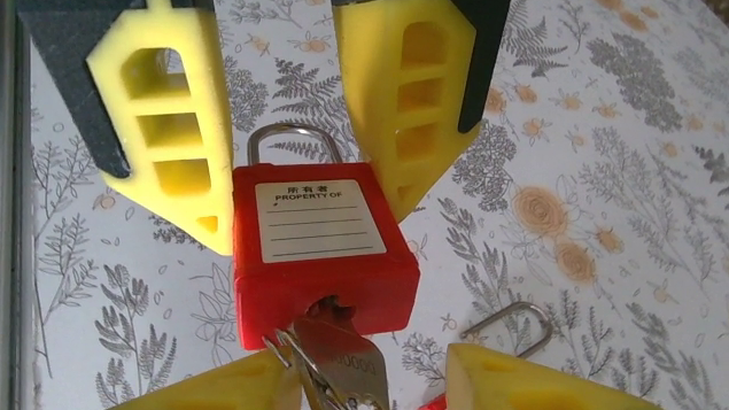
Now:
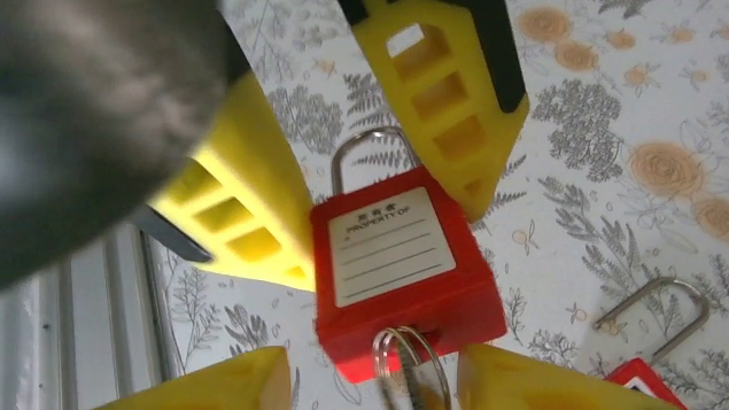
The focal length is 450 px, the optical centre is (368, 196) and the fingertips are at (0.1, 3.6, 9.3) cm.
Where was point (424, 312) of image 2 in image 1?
[350, 286]
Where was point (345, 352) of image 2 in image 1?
[264, 305]
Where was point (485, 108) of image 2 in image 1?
[447, 120]
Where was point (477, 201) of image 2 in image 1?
[403, 204]
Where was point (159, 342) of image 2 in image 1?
[13, 293]
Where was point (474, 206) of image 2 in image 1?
[400, 208]
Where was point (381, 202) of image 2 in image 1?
[313, 182]
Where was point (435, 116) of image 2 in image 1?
[407, 111]
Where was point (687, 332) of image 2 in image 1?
[532, 350]
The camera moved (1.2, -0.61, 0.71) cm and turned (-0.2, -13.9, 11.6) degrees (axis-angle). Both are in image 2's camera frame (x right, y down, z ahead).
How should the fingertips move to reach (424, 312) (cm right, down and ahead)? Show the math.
Match in image 1: (350, 286)
Lens distortion: small
Corrected for the turn = (350, 286) rotated by (0.2, 13.9, -11.6) degrees = (479, 277)
Parallax in x = 479 - 424 = 55 px
Pixels from centre = 479 - 368 = 111 px
Depth = (focal length * move right - pixels from centre * move ahead) / parallax = (450 * 1.2 - 111 * 0.71) / 55 = (540 - 78.81) / 55 = 461.19 / 55 = 8.4 cm
Right of the camera = (x - centre x) * depth / focal length = (424 - 368) * 8.4 / 450 = 1.0 cm
Down from the camera = (y - centre y) * depth / focal length = (312 - 196) * 8.4 / 450 = 2.2 cm
Offset = (right, down, depth) - fingertips = (1.0, 2.2, 8.4) - (0.1, 3.6, 9.3) = (0.9, -1.4, -0.9) cm
If I closed now, would that point be between the fingertips? maybe
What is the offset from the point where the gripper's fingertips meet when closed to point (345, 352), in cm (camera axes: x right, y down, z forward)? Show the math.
Match in image 1: (264, 305)
Lens distortion: small
Corrected for the turn = (264, 305) rotated by (0.2, 13.9, -11.6) degrees = (397, 309)
Parallax in x = 397 - 345 = 52 px
Pixels from centre = 397 - 368 = 29 px
Depth = (focal length * move right - pixels from centre * move ahead) / parallax = (450 * 1.2 - 29 * 0.71) / 52 = (540 - 20.59) / 52 = 519.41 / 52 = 10.0 cm
Right of the camera = (x - centre x) * depth / focal length = (345 - 368) * 10.0 / 450 = -0.5 cm
Down from the camera = (y - centre y) * depth / focal length = (352 - 196) * 10.0 / 450 = 3.5 cm
Offset = (right, down, depth) - fingertips = (-0.5, 3.5, 10.0) - (0.1, 3.6, 9.3) = (-0.6, -0.1, 0.7) cm
If I closed now, would that point be between the fingertips? maybe
